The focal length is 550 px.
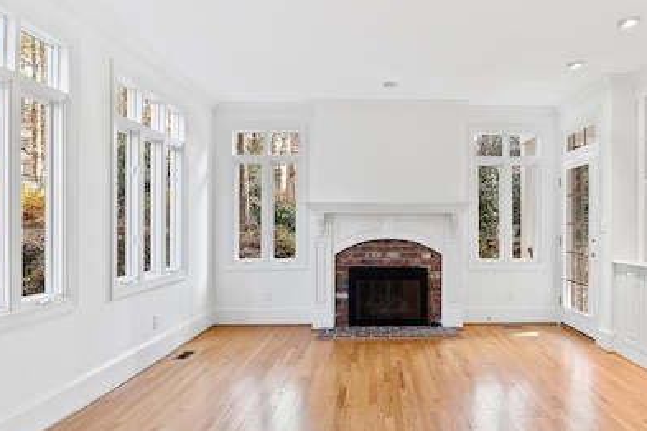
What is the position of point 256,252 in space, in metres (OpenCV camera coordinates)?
(-0.83, 0.48, 7.19)

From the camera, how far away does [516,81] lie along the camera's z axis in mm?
5546

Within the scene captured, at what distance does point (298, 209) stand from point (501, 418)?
13.8 ft

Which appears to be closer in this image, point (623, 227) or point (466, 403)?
point (466, 403)

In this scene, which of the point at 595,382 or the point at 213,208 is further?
the point at 213,208

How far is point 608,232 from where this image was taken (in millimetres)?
5277

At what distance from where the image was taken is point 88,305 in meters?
4.26

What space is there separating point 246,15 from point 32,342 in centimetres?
257

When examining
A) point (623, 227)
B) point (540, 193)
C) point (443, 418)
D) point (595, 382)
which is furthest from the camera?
point (540, 193)

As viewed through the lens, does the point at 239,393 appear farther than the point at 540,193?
No

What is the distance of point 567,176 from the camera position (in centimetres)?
651

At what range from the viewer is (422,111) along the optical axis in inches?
261

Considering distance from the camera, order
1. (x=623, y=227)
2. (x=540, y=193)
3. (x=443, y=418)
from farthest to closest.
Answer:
(x=540, y=193) > (x=623, y=227) > (x=443, y=418)

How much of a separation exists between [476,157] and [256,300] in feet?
11.1

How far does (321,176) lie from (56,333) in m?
3.59

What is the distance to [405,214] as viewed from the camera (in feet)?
21.8

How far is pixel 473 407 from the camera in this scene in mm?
3750

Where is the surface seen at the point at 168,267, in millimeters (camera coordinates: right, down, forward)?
(-1600, 550, 6076)

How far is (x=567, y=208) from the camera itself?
6523mm

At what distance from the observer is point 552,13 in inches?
146

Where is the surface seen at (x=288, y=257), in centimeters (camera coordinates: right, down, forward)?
(-42, 54, 716)

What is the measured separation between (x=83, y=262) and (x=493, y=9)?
135 inches

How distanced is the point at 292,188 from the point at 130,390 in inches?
133
